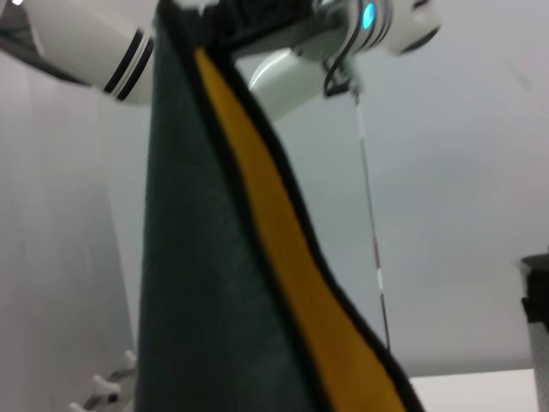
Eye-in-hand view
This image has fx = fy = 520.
Work out how far the spot at pixel <57, 206> is from the camera's viewpoint.
A) 208 inches B) 61 inches C) 33 inches D) 113 inches
-> D)
Which has the larger distance to the camera, the spot at pixel <21, 141> or the spot at pixel <459, 27>?
A) the spot at pixel <459, 27> B) the spot at pixel <21, 141>
-> B)
Please report the distance between the lens and the spot at pixel <111, 172>.
A) 17 inches B) 5 inches C) 9 inches D) 33 inches
-> D)
If I'm looking through this camera, how far away is the spot at pixel <4, 296>?
A) 94 inches B) 57 inches
-> A)
How far back from the lens is the spot at pixel <419, 306>?
A) 15 inches B) 11 inches C) 31 inches D) 22 inches
-> C)
Find the distance between the spot at pixel <436, 356> and the camera.
A) 55 inches B) 10 inches C) 18 inches D) 31 inches
-> D)
